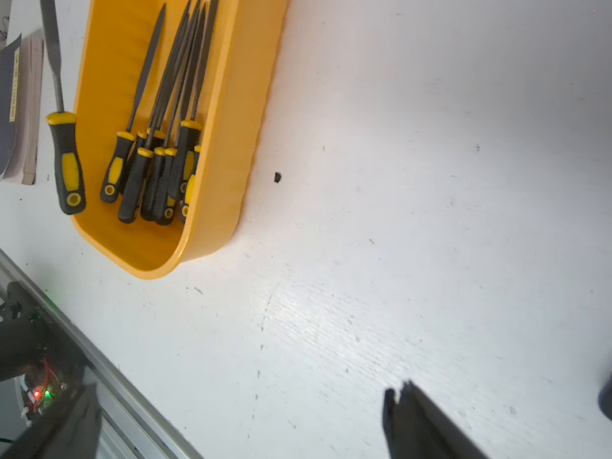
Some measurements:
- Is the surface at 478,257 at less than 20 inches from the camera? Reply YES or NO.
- YES
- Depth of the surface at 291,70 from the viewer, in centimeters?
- about 25.8 centimeters
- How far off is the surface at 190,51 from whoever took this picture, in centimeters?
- about 29.9 centimeters
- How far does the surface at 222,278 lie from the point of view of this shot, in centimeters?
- about 29.9 centimeters
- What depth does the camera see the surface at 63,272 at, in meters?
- about 0.413 meters
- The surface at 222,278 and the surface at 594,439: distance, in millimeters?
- about 214 millimeters
